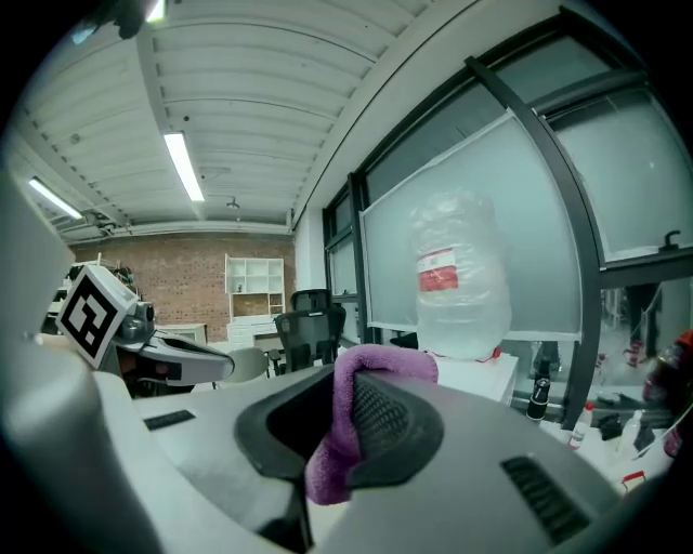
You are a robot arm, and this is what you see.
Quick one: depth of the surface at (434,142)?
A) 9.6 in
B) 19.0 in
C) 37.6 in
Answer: C)
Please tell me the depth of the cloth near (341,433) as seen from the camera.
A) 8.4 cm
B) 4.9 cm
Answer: A)
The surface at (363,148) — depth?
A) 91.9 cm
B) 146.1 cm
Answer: B)
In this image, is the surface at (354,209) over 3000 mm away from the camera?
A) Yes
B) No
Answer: B)
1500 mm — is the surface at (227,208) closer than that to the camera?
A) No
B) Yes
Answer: A)
